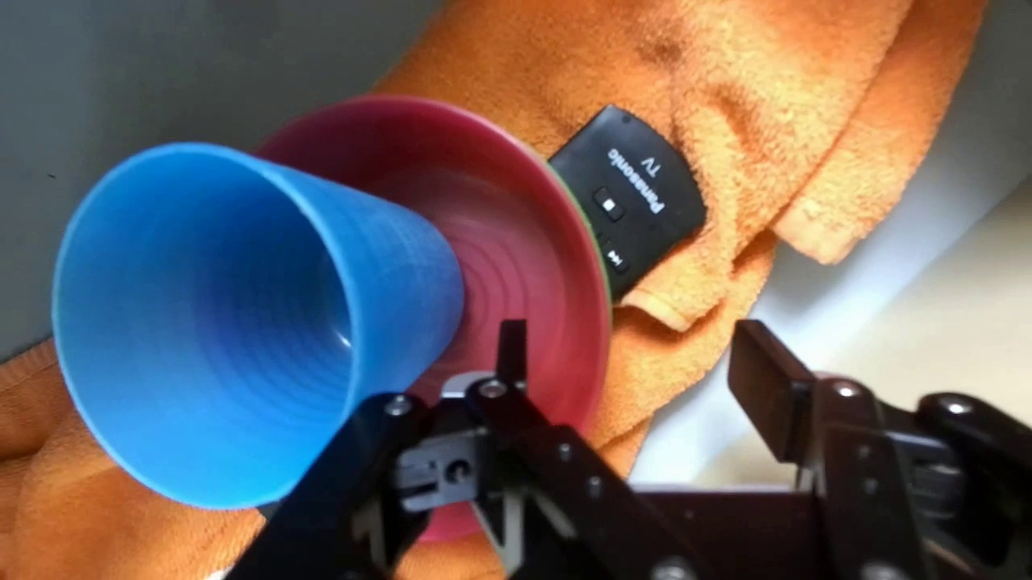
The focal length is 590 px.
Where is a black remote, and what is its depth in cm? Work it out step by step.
Pixel: (633, 185)
Endpoints: (596, 115), (663, 259)
Apparent size = sqrt((663 - 596)^2 + (259 - 115)^2) = 159 px
Real size: about 5.2 cm
Distance = focal length * real size / apparent size = 590 * 5.2 / 159 = 19.3 cm
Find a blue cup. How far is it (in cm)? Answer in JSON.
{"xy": [202, 322], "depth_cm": 15.6}
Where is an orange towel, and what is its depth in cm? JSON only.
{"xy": [709, 105], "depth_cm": 18.1}
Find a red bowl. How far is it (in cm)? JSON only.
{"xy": [540, 242], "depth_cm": 19.3}
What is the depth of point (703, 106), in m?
0.181
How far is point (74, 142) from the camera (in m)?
0.258
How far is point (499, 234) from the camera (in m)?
0.196
